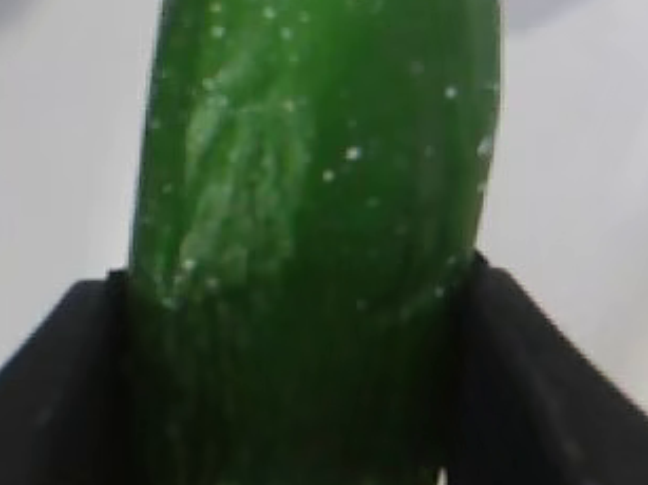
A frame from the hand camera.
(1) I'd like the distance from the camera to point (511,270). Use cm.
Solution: 18.8
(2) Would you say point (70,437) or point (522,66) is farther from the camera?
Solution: point (522,66)
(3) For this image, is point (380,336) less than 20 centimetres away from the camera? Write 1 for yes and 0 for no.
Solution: 1
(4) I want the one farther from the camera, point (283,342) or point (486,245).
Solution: point (486,245)
